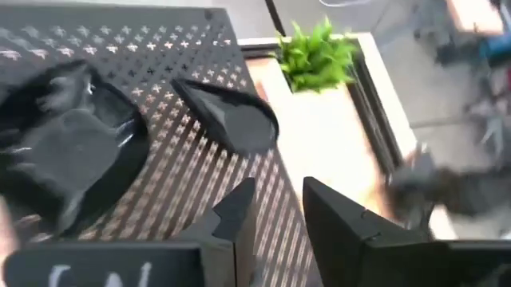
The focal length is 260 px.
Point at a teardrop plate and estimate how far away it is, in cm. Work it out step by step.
Pixel: (232, 115)
Edges: (216, 140), (229, 88)
Size in the image = sqrt((229 - 216)^2 + (140 - 88)^2) = 54 px
Actual size: about 4.4 cm
Depth = focal length * actual size / size in the image = 260 * 4.4 / 54 = 21.2 cm
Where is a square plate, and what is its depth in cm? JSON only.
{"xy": [68, 151], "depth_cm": 16.0}
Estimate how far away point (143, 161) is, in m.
0.18
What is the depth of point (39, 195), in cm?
14.7
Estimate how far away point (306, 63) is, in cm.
34.3
